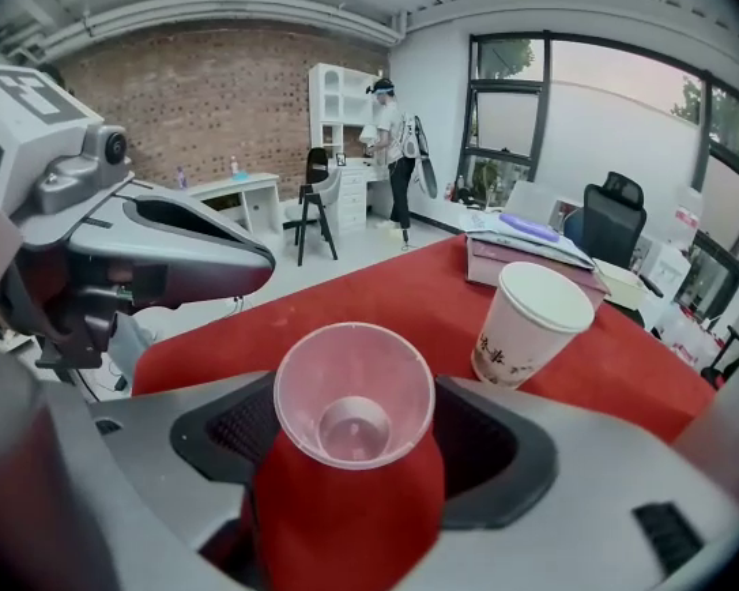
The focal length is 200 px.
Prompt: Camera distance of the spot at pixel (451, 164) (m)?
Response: Around 2.176 metres.

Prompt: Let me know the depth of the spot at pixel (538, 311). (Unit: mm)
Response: The camera is 102 millimetres from the spot at pixel (538, 311).

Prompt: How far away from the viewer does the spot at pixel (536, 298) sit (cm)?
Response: The spot at pixel (536, 298) sits about 10.9 centimetres away.

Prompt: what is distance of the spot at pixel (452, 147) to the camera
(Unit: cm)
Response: It's about 204.5 centimetres away.

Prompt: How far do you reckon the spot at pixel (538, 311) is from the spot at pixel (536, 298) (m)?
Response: Somewhere around 0.011 metres.

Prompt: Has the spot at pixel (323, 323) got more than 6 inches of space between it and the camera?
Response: Yes

